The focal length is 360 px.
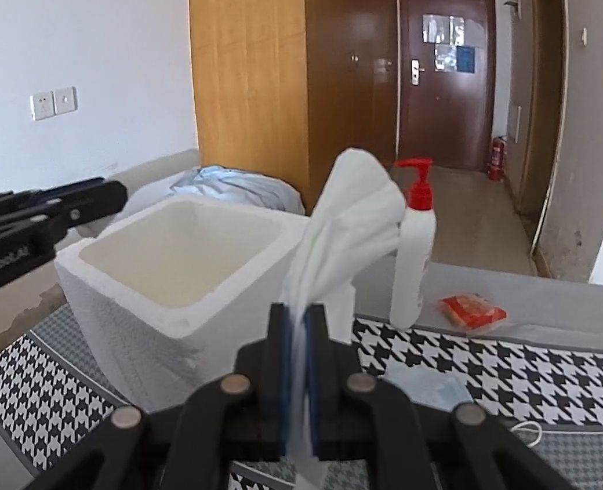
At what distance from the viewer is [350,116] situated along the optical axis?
77.04 inches

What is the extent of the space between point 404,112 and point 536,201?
1773 mm

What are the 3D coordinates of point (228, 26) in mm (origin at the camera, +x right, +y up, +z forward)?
(-322, 952, 1324)

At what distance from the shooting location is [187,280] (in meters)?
0.392

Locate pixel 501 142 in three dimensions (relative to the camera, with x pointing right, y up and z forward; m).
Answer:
(2.031, 1.005, 3.070)

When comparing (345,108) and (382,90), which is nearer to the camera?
(345,108)

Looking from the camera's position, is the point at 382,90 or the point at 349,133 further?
the point at 382,90

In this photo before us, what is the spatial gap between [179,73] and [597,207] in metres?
1.914

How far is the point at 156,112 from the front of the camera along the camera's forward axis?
135.9cm

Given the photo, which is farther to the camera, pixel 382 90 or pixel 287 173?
pixel 382 90

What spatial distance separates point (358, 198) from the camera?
148mm

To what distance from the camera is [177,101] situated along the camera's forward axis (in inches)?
57.34

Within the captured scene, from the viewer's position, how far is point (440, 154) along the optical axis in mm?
3562

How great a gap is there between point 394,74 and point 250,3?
2.369m

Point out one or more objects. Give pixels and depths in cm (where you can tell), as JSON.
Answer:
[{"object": "red packet", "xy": [472, 311], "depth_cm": 39.4}, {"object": "white soft sheet", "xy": [348, 217], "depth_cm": 14.1}, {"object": "pump bottle", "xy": [414, 246], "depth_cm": 36.1}, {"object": "light blue face mask", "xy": [429, 388]}]

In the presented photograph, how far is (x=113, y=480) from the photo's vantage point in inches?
1.94

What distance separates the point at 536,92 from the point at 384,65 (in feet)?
4.186

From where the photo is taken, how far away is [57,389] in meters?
0.311
